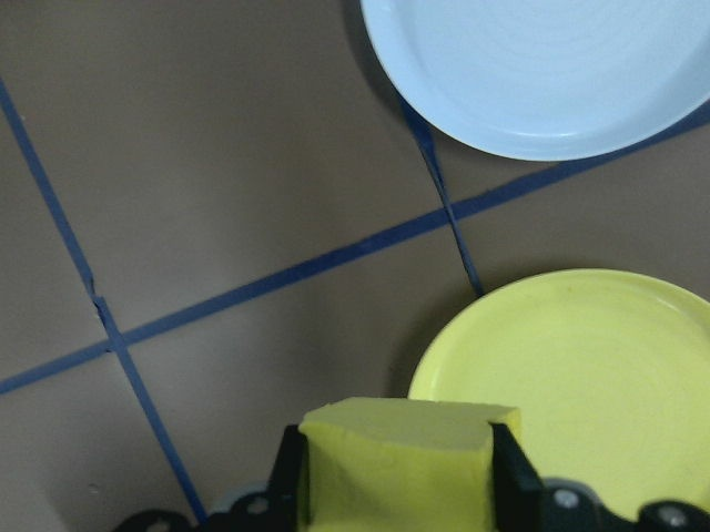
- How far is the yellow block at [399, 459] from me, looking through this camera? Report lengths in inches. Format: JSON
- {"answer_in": 5.4}
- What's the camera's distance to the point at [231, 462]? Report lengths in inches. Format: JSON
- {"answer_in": 14.4}
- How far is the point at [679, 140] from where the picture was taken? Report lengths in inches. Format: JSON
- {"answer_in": 10.4}
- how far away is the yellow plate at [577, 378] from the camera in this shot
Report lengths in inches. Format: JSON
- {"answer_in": 11.8}
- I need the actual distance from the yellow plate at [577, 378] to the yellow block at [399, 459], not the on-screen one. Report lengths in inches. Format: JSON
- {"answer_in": 7.9}
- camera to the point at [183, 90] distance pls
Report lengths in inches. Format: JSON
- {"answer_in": 12.1}
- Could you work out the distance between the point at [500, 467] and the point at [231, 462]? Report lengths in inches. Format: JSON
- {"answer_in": 11.0}
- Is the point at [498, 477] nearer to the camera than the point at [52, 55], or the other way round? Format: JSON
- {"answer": "point at [498, 477]"}
